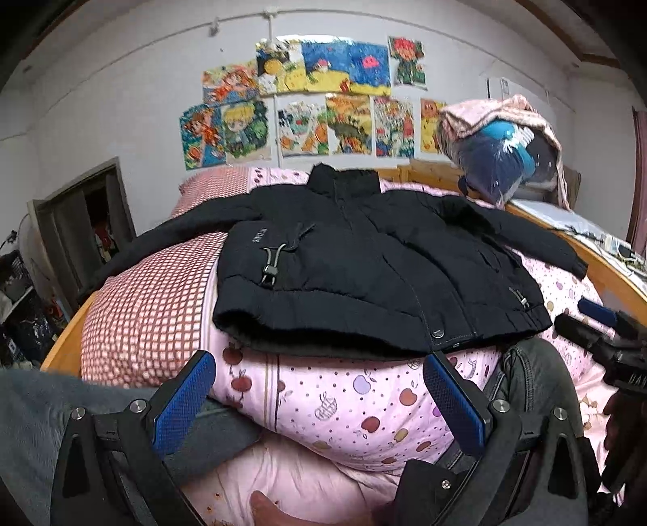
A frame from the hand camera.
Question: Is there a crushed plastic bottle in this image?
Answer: No.

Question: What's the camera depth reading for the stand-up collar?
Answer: About 73.4 centimeters from the camera.

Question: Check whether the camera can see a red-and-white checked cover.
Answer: Yes.

